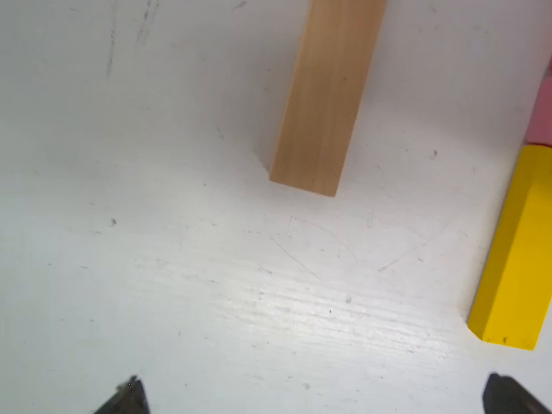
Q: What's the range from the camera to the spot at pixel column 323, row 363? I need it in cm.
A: The distance between the lens and the spot at pixel column 323, row 363 is 18.0cm.
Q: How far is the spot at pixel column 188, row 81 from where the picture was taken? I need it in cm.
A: The spot at pixel column 188, row 81 sits 15.3cm from the camera.
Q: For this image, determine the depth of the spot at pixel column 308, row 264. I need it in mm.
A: The depth of the spot at pixel column 308, row 264 is 169mm.
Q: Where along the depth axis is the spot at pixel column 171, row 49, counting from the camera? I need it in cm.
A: The spot at pixel column 171, row 49 sits 15.0cm from the camera.
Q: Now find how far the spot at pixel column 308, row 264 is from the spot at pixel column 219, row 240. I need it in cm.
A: The straight-line distance between the spot at pixel column 219, row 240 and the spot at pixel column 308, row 264 is 4.1cm.
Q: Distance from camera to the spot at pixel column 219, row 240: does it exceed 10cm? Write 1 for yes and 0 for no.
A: 1
